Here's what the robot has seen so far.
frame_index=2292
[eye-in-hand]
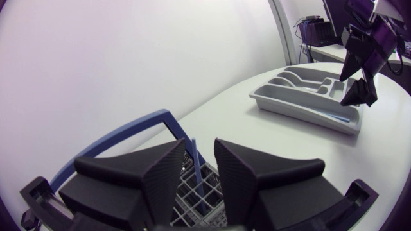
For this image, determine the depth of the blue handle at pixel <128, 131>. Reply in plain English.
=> 11.8 cm.
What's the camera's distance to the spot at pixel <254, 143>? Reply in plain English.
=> Approximately 33.1 cm.
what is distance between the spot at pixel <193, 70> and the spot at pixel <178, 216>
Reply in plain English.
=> Roughly 58.3 cm.
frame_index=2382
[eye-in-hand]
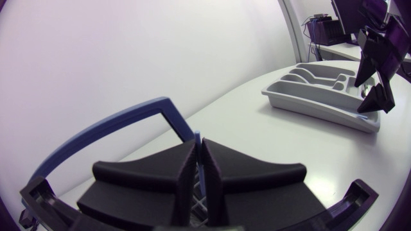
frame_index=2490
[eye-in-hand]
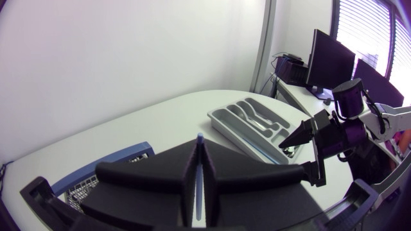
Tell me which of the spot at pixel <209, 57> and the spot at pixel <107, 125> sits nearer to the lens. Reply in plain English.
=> The spot at pixel <107, 125> is nearer the lens.
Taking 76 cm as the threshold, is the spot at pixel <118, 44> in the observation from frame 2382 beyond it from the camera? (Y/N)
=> N
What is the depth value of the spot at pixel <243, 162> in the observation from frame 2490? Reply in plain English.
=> It's about 5.4 cm away.
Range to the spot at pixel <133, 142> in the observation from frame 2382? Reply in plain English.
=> 50.1 cm from the camera.
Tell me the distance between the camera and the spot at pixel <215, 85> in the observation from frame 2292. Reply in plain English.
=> Estimated at 71.4 cm.
